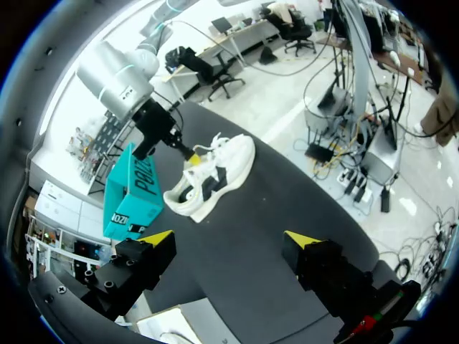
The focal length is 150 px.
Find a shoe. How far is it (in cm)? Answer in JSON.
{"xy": [224, 168], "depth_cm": 37.6}
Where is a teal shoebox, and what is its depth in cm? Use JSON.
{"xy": [133, 198], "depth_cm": 42.0}
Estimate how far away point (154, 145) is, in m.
0.27
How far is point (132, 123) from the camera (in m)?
2.60
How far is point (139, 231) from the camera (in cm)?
51.7
